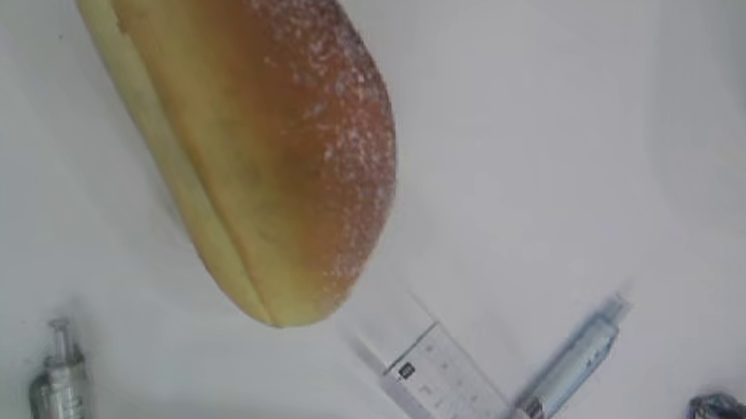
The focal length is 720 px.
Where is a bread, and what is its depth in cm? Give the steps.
Pixel: (246, 78)
Endpoints: (156, 160), (369, 55)
Span in pixels = sqrt((369 - 156)**2 + (160 - 55)**2) = 237 px
Physical span ~ 5.7 cm
Distance = focal length * physical span / span in pixels = 720 * 5.7 / 237 = 17.3 cm
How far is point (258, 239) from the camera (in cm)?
17.7
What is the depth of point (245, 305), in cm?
19.6
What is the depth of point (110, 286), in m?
0.22
